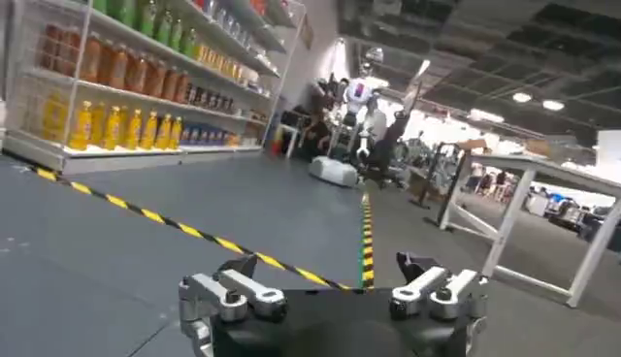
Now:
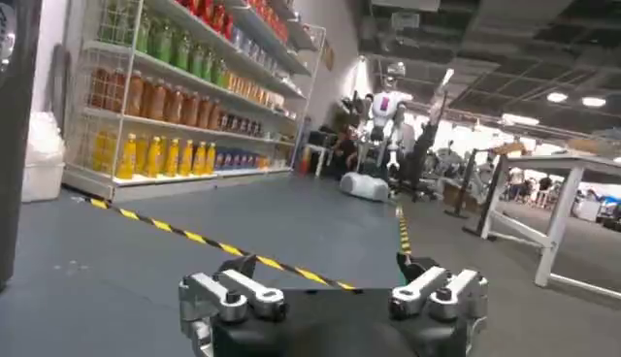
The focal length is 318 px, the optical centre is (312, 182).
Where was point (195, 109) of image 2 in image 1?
[161, 79]
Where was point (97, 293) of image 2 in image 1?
[36, 275]
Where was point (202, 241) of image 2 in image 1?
[160, 220]
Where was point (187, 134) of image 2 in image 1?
[151, 105]
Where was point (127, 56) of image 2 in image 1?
[83, 15]
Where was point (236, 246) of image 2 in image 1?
[196, 228]
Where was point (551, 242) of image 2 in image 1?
[500, 237]
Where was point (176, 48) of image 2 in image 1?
[140, 11]
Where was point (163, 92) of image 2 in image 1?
[125, 58]
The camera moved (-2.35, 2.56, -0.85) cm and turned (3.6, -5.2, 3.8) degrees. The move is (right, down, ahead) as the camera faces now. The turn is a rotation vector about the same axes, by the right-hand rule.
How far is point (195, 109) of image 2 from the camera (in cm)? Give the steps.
In image 1: (161, 79)
Lens distortion: small
With the camera's turn undone = (161, 79) rotated by (-3.6, 5.2, -3.8) degrees = (192, 113)
Disparity in y = 113 − 109 = 4 px, too small to triangulate
Depth ≈ 195.6 cm
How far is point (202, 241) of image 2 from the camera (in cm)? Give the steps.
In image 1: (160, 220)
Lens distortion: small
With the camera's turn undone = (160, 220) rotated by (-3.6, 5.2, -3.8) degrees = (196, 247)
Disparity in x = 196 − 202 = -6 px, too small to triangulate
Depth ≈ 127.8 cm
